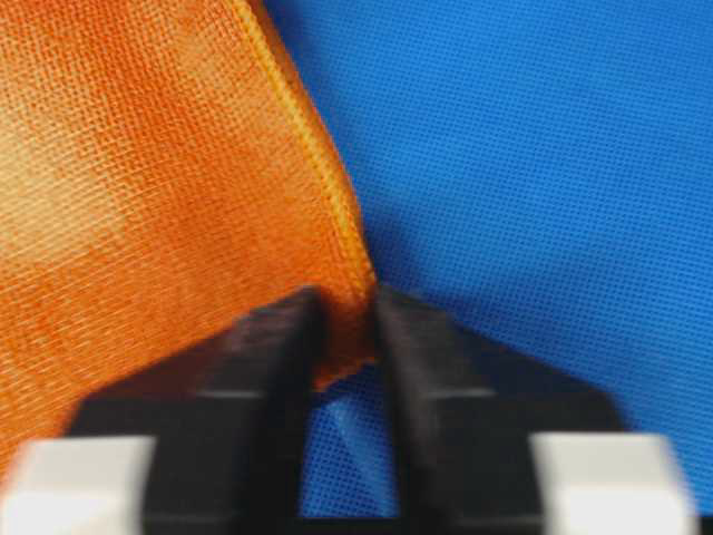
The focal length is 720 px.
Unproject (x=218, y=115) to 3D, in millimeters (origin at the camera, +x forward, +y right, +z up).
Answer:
(187, -34, 42)

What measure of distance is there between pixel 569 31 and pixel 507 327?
0.273 feet

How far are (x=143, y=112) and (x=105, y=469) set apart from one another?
13.0 cm

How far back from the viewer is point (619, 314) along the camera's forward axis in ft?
0.572

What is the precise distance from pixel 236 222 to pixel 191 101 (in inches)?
1.39

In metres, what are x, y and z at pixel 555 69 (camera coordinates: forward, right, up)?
(0.193, 0.054, 0.055)

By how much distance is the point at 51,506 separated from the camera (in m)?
0.074

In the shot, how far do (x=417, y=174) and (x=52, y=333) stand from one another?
3.86 inches

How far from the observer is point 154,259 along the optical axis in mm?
177

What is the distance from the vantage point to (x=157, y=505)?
77 millimetres

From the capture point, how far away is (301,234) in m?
0.178

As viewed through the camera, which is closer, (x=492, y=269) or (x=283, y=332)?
(x=283, y=332)

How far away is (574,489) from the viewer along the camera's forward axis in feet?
0.251

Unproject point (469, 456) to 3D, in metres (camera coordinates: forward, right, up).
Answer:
(0.077, 0.012, -0.019)

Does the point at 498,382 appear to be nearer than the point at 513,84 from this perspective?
Yes

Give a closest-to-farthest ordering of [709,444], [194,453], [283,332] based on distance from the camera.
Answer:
[194,453] < [283,332] < [709,444]

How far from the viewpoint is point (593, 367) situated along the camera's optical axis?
0.172 m

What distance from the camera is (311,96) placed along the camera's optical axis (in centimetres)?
19.4

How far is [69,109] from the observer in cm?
18.6

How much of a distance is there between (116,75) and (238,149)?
0.039 metres

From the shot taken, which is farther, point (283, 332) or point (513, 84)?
point (513, 84)

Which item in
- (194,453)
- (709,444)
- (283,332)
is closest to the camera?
(194,453)
